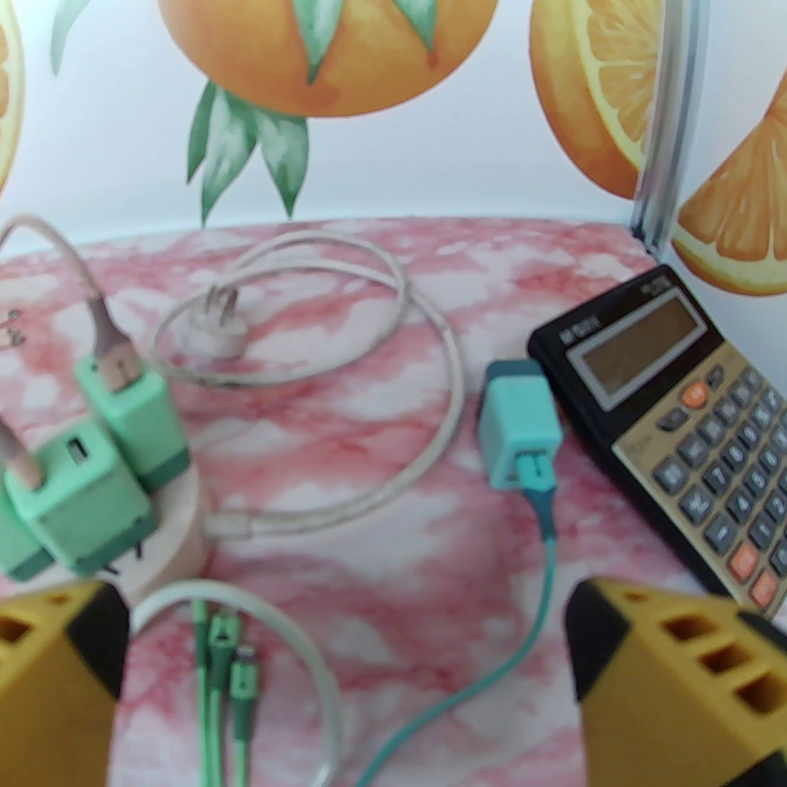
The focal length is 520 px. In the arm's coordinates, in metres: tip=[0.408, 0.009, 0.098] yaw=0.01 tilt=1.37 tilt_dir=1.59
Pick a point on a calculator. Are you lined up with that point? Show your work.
Calculator: pixel (694, 431)
Where the gripper would land if lowered vertically: (361, 717)
Offset right in the picture ≈ 0.163 m
Offset up in the picture ≈ 0.099 m
Picture right, in the arm's axes = (cos(yaw), sin(yaw)) = (cos(0.01), sin(0.01)) = (1.000, 0.010)
Picture up, in the arm's axes = (-sin(yaw), cos(yaw)) = (-0.010, 1.000)
Move = offset right × picture right + offset up × picture up = 0.163 × (1.000, 0.010) + 0.099 × (-0.010, 1.000) = (0.162, 0.101) m
Goal = tip + move = (0.408, 0.009) + (0.162, 0.101) = (0.570, 0.110) m
Length of the move = √(0.162² + 0.101²) = 0.191 m
Lined up (within 0.02 m)? 0.191 ≥ 0.02, so no
